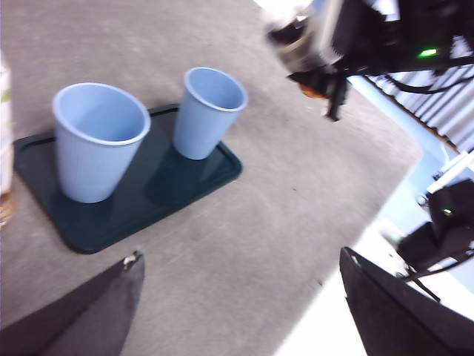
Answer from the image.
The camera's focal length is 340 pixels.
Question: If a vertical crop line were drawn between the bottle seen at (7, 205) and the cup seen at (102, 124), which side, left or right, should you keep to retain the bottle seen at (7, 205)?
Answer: Left

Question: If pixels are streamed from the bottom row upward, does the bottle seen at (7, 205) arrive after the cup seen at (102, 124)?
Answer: No

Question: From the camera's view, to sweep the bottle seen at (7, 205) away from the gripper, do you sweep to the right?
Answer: No

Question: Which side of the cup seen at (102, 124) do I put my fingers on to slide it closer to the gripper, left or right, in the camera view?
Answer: Left

